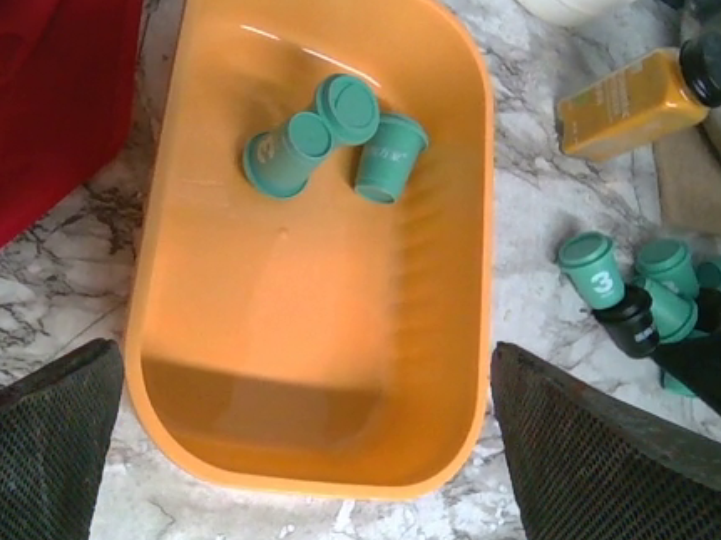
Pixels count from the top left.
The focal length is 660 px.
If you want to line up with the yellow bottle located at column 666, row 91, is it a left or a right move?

Should be right.

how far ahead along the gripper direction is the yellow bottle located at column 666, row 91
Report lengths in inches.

9.8 inches in the pointing direction.

